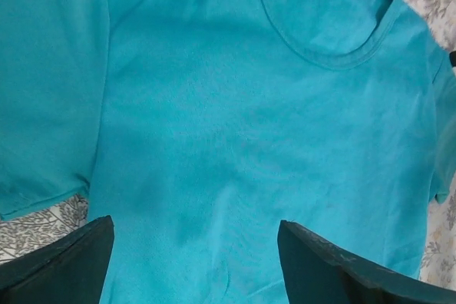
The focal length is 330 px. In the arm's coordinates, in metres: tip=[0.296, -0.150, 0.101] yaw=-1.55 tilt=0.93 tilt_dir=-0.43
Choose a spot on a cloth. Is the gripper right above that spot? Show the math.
Cloth: at (278, 119)
Where the gripper would land: (132, 207)
Gap right in the image ≈ 0.128 m
Gap up in the image ≈ 0.068 m
Image right, in the arm's axes = (cos(yaw), sin(yaw)) = (cos(-1.55), sin(-1.55)) = (0.021, -1.000)
Image up, in the arm's axes = (-sin(yaw), cos(yaw)) = (1.000, 0.021)
Move = gap right × image right + gap up × image up = 0.128 × (0.021, -1.000) + 0.068 × (1.000, 0.021) = (0.071, -0.127) m
New position = tip + move = (0.296, -0.150) + (0.071, -0.127) = (0.367, -0.277) m
Distance to move = √(0.071² + (-0.127)²) = 0.145 m
Lined up (within 0.02 m)? 0.145 ≥ 0.02, so no
